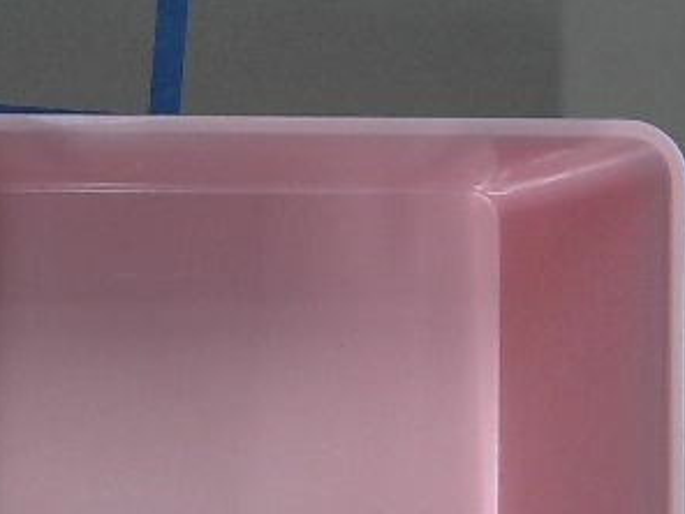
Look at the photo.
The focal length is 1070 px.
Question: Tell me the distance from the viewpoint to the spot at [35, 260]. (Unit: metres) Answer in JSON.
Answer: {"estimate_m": 0.335}

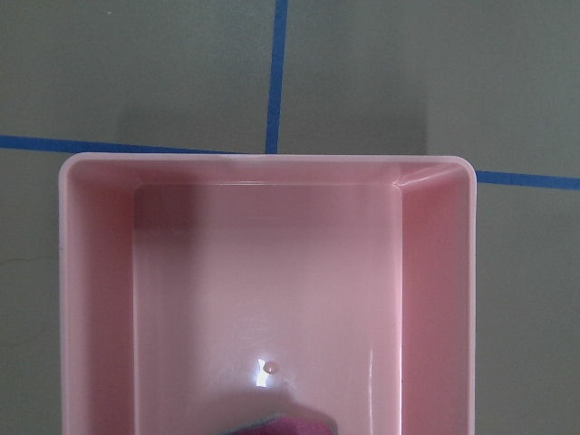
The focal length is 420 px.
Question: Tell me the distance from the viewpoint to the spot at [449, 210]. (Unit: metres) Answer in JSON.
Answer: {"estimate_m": 0.278}

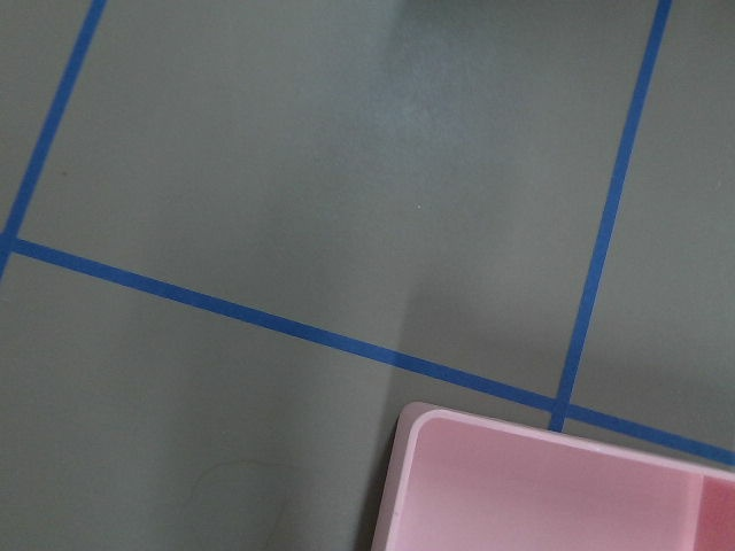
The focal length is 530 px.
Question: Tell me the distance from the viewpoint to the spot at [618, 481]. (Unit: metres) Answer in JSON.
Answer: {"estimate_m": 0.372}

